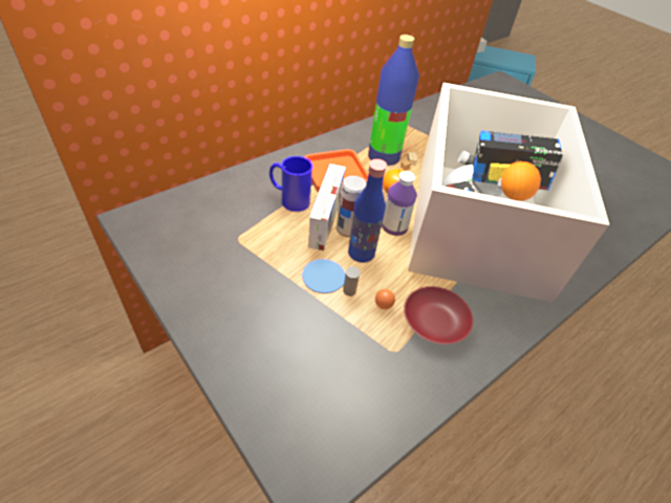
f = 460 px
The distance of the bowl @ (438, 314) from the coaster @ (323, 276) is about 23.8cm.
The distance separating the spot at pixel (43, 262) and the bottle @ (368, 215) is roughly 155.7cm.
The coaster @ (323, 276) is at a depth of 92.9cm.
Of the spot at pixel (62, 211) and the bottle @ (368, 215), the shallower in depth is the bottle @ (368, 215).
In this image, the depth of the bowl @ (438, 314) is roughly 88.8cm.
